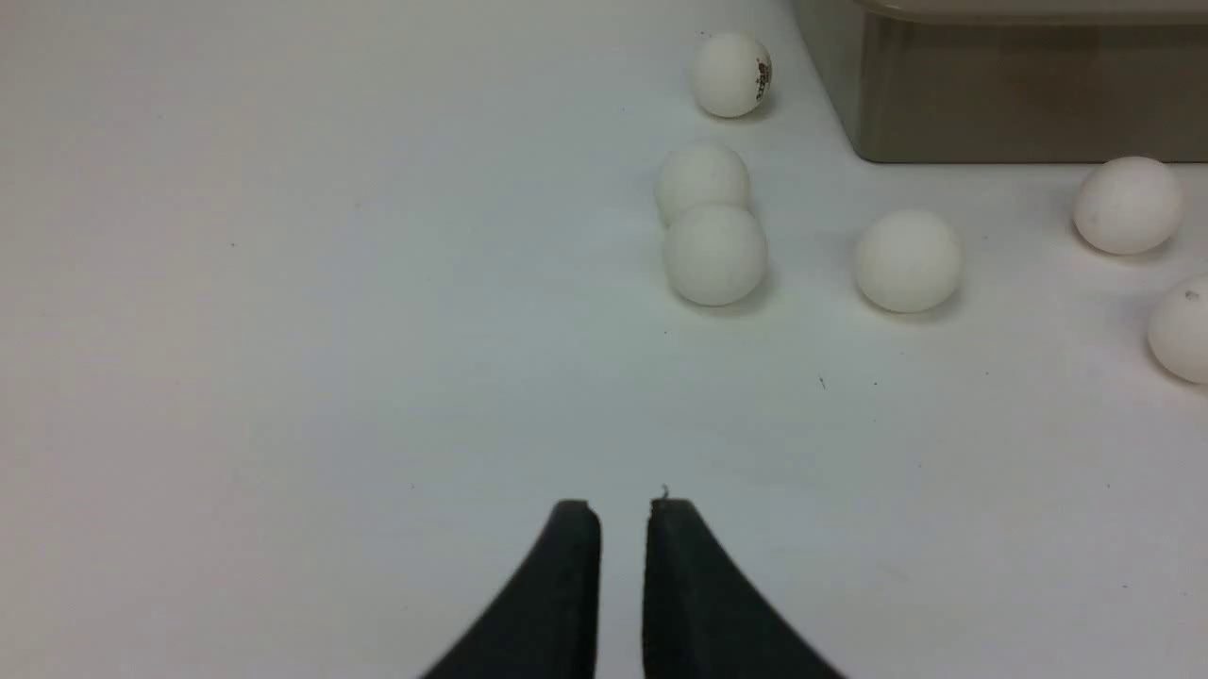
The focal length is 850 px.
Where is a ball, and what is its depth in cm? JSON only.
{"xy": [908, 248], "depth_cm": 31.8}
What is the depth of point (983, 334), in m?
0.33
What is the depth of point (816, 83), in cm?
46.5
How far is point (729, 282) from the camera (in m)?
0.33
